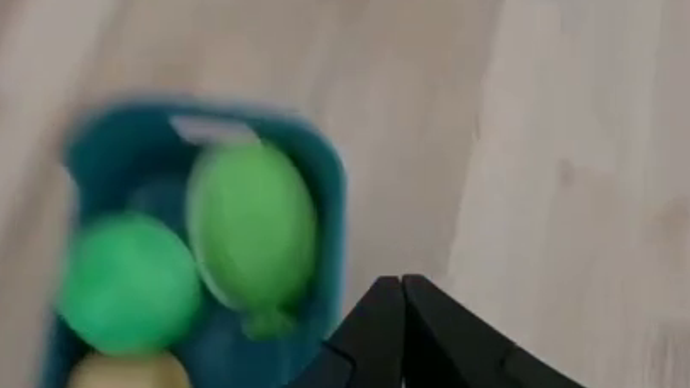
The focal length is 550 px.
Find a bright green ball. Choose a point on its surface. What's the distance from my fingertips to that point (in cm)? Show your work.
Where the fingertips would meet: at (397, 296), depth ≈ 10.9 cm
Bright green ball: at (130, 285), depth ≈ 18.9 cm
Ahead = object depth − fingertip depth = 18.9 − 10.9 = 8.0 cm
Right of the fingertips ≈ -8.4 cm
Down from the fingertips ≈ 1.0 cm
Distance = √(ahead² + right² + down²) = √(8.0² + (-8.4)² + 1.0²) = 11.6 cm
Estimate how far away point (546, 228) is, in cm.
27.2
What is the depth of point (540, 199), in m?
0.28
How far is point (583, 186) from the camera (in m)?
0.28
